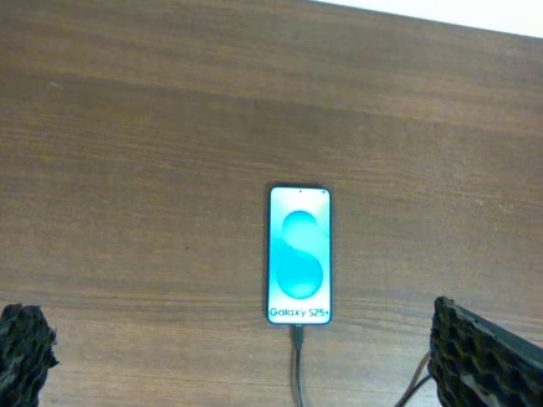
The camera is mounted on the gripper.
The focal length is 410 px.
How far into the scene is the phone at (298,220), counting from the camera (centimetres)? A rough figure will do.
48 centimetres
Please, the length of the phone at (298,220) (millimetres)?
161 millimetres
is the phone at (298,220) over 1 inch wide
yes
